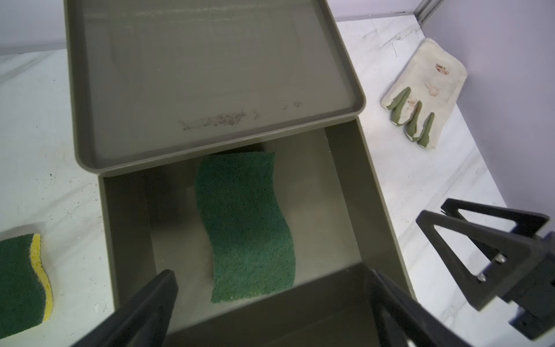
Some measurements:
Question: I need to know whether the green sponge at column 245, row 224 is less than 1.2 inches from the hand's fingertips. Return a boolean.
Answer: false

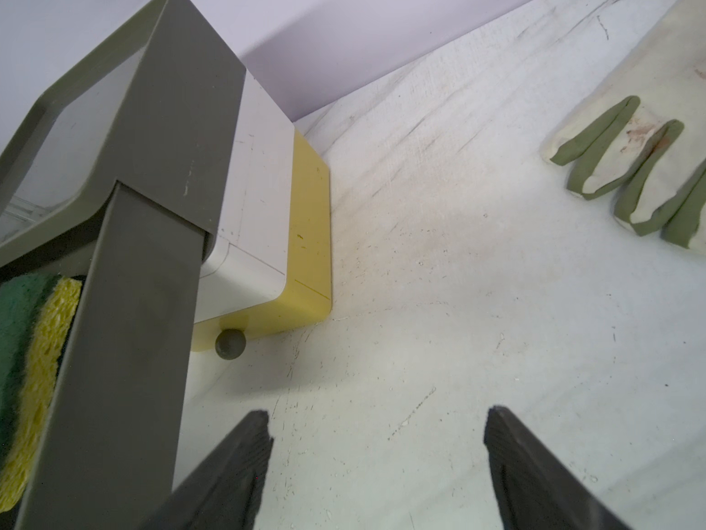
Question: I need to know whether the green-fingered glove is less than 8 inches from the hand's fingertips. Return a boolean.
Answer: false

